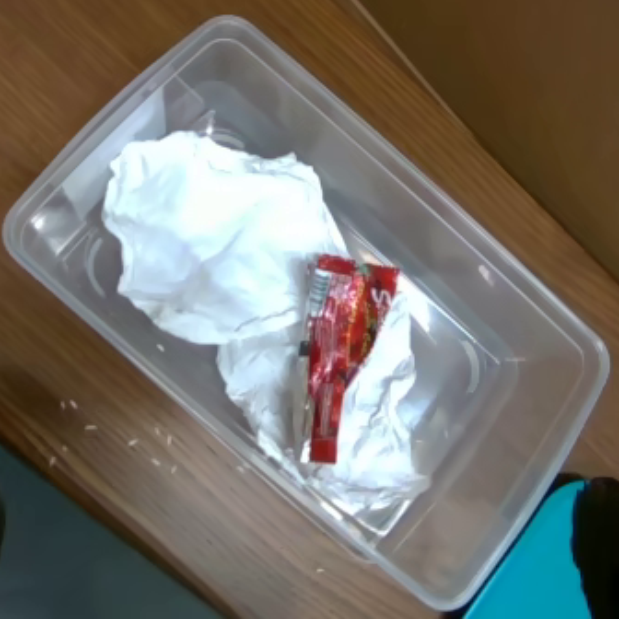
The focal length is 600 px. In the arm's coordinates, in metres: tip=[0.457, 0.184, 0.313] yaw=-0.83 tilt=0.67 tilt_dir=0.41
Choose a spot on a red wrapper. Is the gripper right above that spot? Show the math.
Red wrapper: at (334, 354)
Where the gripper would land: (170, 417)
Error right in the image ~ 0.099 m
Error up in the image ~ 0.042 m
Image right, in the arm's axes = (cos(yaw), sin(yaw)) = (cos(-0.83), sin(-0.83)) = (0.675, -0.738)
Image up, in the arm's axes = (-sin(yaw), cos(yaw)) = (0.738, 0.675)
Move = error right * image right + error up * image up = 0.099 * (0.675, -0.738) + 0.042 * (0.738, 0.675) = (0.098, -0.045) m
Goal = tip + move = (0.457, 0.184) + (0.098, -0.045) = (0.555, 0.139) m
Length of the move = sqrt(0.098**2 + (-0.045)**2) = 0.108 m
Lined up (within 0.02 m)? 0.108 >= 0.02, so no
